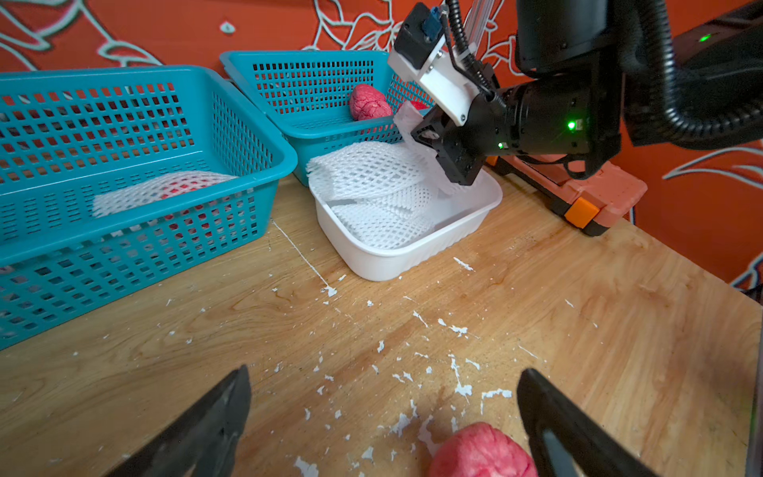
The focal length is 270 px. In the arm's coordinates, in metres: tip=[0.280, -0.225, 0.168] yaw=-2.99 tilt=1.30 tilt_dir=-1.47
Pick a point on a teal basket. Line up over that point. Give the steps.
Teal basket: pixel (99, 130)
Where the gripper would land: (351, 465)
Offset right in the picture ≈ -0.336 m
Offset up in the picture ≈ 0.283 m
Picture right, in the arm's axes = (cos(yaw), sin(yaw)) = (cos(-2.99), sin(-2.99)) = (-0.989, -0.151)
Picture up, in the arm's axes = (-sin(yaw), cos(yaw)) = (0.151, -0.989)
Move = offset right · picture right + offset up · picture up = -0.336 · (-0.989, -0.151) + 0.283 · (0.151, -0.989) = (0.375, -0.229) m
Target = tip + move = (0.280, -0.225) + (0.375, -0.229) = (0.655, -0.454) m
Length of the move = √(0.375² + (-0.229)²) = 0.439 m
Lined up before moving (within 0.02 m)? 0.439 ≥ 0.02, so no
